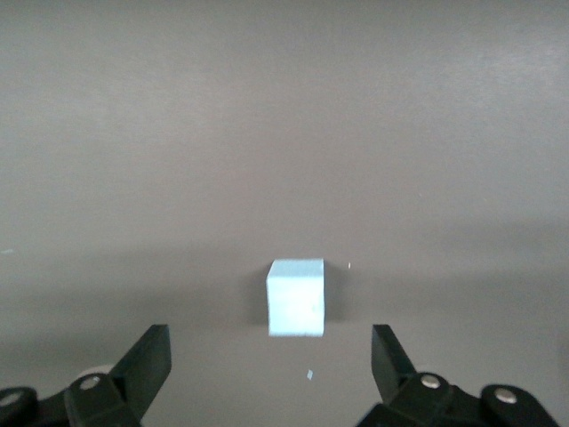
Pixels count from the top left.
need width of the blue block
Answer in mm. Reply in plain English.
roughly 58 millimeters
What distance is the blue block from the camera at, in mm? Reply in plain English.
Roughly 338 millimeters from the viewpoint.
